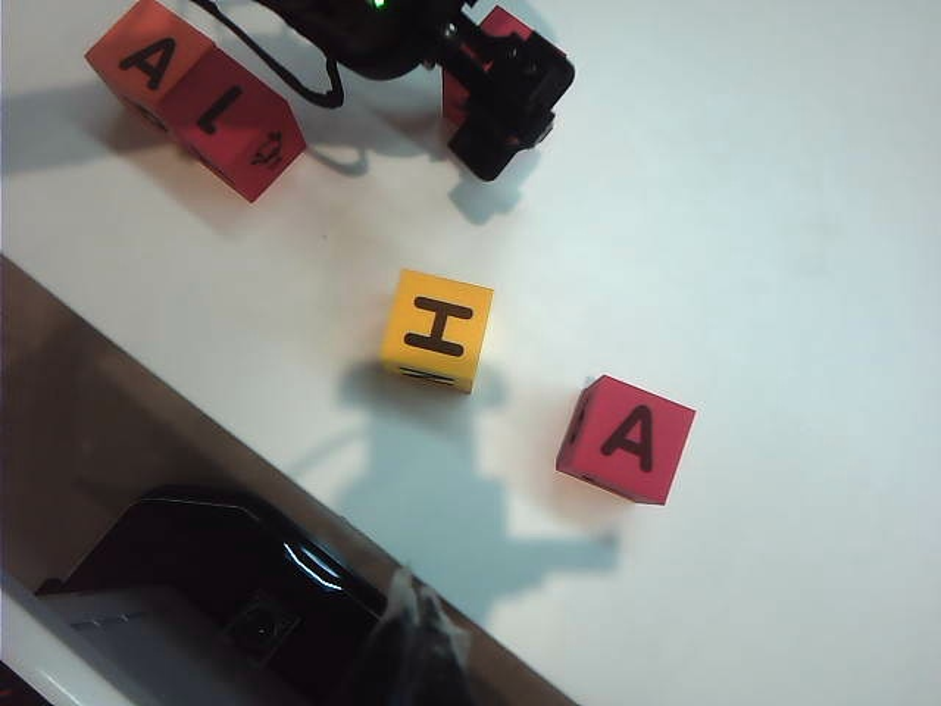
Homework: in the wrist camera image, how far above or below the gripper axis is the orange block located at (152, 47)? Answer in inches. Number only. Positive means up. 1.2
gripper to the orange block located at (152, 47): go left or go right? left
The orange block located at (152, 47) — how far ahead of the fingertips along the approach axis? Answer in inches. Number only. 13.6
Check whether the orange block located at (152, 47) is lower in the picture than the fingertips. no
